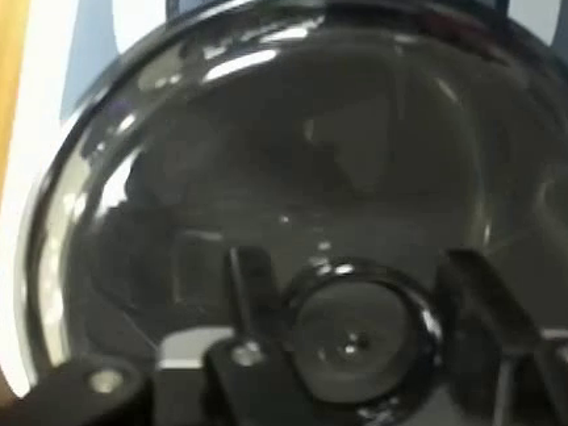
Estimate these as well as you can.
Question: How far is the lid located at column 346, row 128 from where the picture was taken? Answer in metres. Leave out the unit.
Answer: 0.190

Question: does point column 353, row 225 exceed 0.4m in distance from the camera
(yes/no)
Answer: no

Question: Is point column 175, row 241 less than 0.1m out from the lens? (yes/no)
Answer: no

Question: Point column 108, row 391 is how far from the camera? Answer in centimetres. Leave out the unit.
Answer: 11.5

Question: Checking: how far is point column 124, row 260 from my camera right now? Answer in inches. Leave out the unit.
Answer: 7.5

